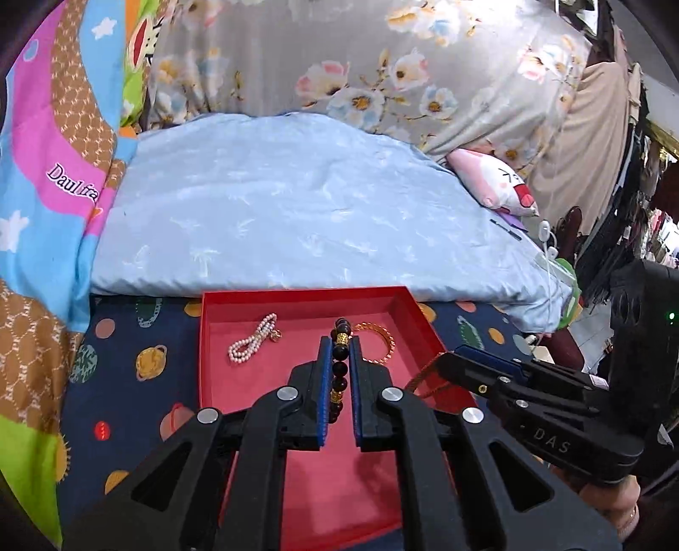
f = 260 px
Input: Am I right that the point at (174, 191) is closer to the camera than the point at (362, 191), or not?
Output: yes
Input: Find the depth of the point at (227, 218). In centimetres, please. Use a full sentence.
Output: In camera coordinates, the point at (227, 218) has a depth of 34.9 cm.
Input: Does the point at (349, 479) or the point at (385, 303) sit farther from the camera? Use a full sentence.
Output: Out of the point at (349, 479) and the point at (385, 303), the one further from the camera is the point at (385, 303).
Input: How far is the point at (377, 497) from me, looking through this camera? In centimetres, please. Use a full sentence.
Output: The z-distance from the camera to the point at (377, 497) is 16.7 cm.
Input: the depth at the point at (402, 170)? In centimetres, please. Use a full sentence.
Output: In camera coordinates, the point at (402, 170) has a depth of 82.8 cm.
Input: Determine the distance from the point at (402, 170) to the point at (227, 218). In centimetres, please. Use a full sentence.
Output: Going straight from the point at (402, 170) to the point at (227, 218) covers 67.2 cm.
Input: Find the real distance, not the image one, between the point at (349, 479) and the point at (385, 303). In centimetres, please. Use a full sentence.
Output: The straight-line distance between the point at (349, 479) and the point at (385, 303) is 21.8 cm.
